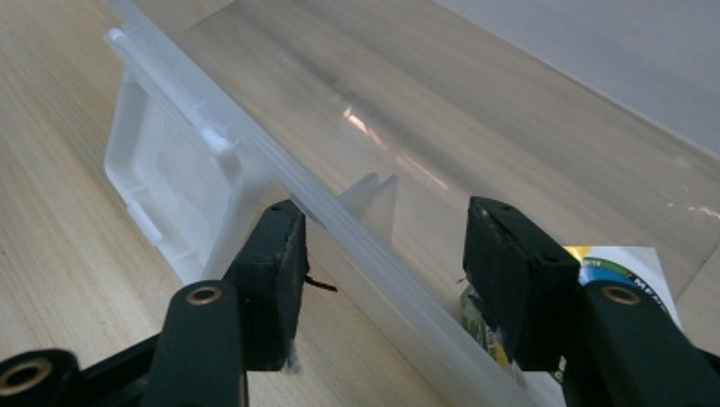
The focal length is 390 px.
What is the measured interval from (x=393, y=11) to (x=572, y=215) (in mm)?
171

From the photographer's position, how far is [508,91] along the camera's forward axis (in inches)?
8.82

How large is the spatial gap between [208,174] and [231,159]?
22mm

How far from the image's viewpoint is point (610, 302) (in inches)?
2.49

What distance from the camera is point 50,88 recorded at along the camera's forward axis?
23.9 centimetres

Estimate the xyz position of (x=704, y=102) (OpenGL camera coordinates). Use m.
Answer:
(0.190, 0.056, -0.216)

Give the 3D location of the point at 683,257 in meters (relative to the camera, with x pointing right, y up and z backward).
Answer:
(0.146, -0.025, -0.176)

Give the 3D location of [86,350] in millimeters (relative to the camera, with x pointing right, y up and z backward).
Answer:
(-120, -65, -166)

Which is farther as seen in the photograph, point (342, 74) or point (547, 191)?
point (342, 74)

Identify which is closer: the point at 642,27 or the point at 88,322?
the point at 88,322

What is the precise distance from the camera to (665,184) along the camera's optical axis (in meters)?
0.194

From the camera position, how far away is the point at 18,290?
0.179m

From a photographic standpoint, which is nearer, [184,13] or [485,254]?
[485,254]

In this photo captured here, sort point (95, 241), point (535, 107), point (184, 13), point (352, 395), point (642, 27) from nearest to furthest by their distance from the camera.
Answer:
point (352, 395) → point (95, 241) → point (535, 107) → point (642, 27) → point (184, 13)

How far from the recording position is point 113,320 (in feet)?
0.564

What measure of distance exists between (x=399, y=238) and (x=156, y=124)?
0.112 metres

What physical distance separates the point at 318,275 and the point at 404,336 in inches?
1.83

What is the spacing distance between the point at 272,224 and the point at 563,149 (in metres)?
0.175

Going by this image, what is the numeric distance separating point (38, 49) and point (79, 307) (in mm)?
193

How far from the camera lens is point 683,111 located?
0.214 m

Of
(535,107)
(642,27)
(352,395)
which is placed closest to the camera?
(352,395)

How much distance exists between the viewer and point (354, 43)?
0.246 metres

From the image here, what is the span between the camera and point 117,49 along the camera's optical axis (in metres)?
0.109
